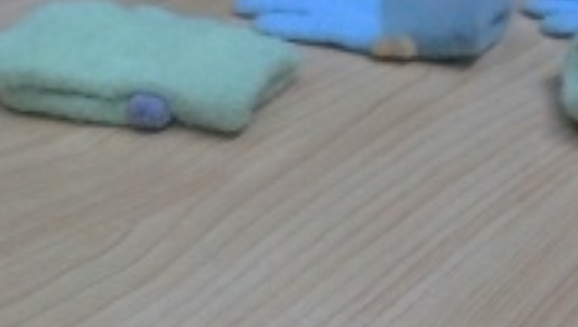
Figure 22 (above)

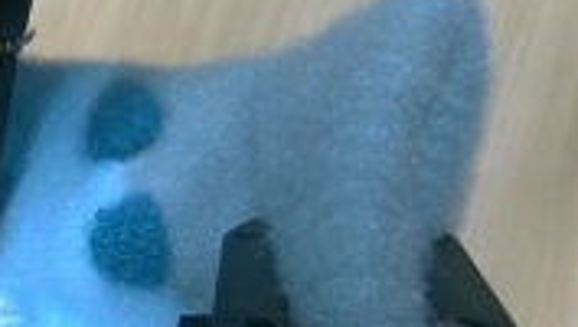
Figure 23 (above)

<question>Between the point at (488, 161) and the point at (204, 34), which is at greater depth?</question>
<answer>point at (204, 34)</answer>
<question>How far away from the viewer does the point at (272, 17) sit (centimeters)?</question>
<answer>33.4</answer>
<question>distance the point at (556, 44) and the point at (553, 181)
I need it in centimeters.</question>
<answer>5.9</answer>
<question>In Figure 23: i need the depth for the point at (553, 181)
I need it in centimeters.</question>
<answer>25.2</answer>
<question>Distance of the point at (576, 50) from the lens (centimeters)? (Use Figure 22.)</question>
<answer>28.6</answer>
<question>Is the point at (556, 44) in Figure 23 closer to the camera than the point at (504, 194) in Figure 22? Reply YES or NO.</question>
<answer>NO</answer>
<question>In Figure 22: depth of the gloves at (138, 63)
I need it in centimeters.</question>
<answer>26.8</answer>
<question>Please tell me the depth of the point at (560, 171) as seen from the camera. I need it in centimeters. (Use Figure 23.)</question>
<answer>25.3</answer>
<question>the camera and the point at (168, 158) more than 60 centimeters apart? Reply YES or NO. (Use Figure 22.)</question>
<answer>NO</answer>
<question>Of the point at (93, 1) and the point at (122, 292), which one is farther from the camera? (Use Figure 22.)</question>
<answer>point at (93, 1)</answer>
